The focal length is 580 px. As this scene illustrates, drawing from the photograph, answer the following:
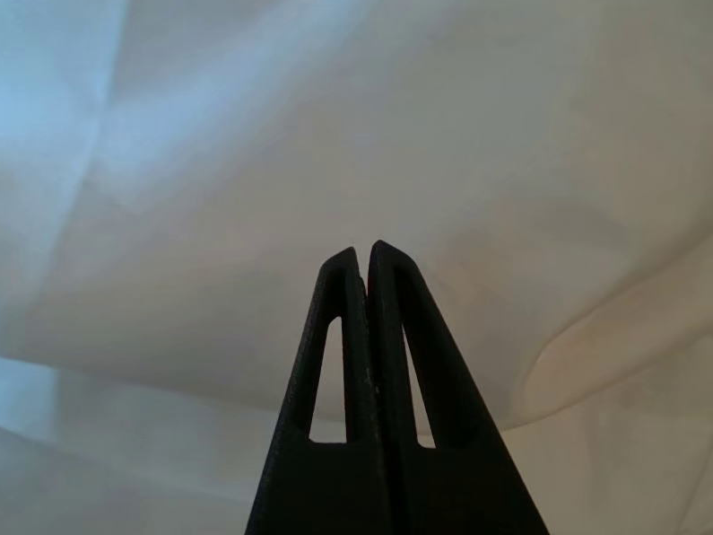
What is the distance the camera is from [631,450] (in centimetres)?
21.9

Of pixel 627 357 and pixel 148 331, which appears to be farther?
pixel 627 357

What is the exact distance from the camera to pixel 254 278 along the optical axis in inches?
5.62

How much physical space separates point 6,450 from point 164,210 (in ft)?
0.279

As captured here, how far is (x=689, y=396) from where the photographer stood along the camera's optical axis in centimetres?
22.6

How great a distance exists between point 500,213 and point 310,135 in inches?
2.00

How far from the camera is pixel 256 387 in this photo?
0.512ft

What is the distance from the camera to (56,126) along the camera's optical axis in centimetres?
13.6

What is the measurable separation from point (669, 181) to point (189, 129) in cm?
12.3

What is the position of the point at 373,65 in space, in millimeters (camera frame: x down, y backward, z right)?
(-49, -144, 4)

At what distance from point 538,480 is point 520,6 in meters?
0.154

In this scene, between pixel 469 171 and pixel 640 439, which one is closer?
pixel 469 171

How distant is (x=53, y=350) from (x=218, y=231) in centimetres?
5.2

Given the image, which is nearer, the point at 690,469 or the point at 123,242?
the point at 123,242

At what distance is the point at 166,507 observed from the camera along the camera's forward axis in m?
0.167

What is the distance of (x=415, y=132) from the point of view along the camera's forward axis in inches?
5.73

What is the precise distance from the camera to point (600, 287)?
0.529 ft

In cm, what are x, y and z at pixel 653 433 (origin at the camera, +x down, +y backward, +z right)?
(6.2, -22.1, 11.0)

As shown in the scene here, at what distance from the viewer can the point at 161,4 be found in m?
0.138

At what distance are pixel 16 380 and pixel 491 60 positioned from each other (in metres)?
0.150

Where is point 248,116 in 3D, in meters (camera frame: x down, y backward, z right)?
(-0.037, -0.142, -0.026)
